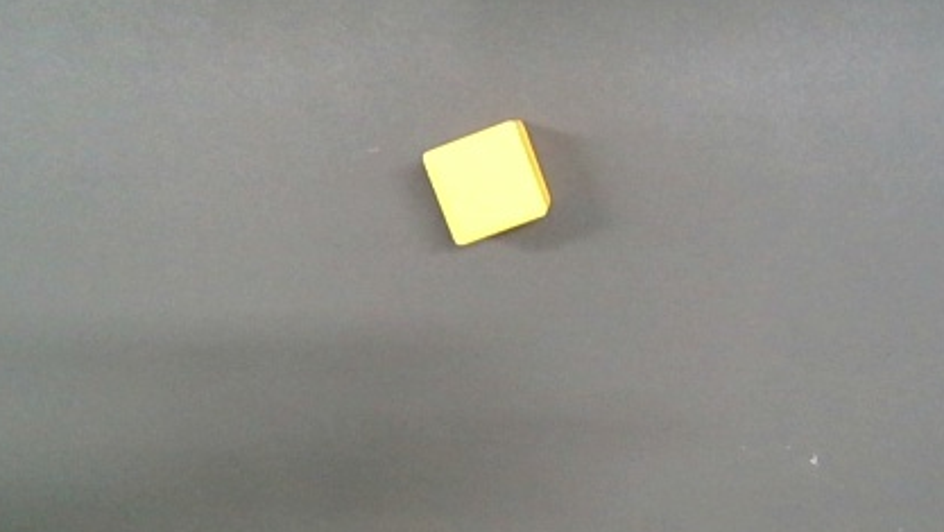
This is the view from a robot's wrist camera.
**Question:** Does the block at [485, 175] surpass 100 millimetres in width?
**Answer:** nope

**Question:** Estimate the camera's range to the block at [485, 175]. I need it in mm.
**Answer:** 438 millimetres

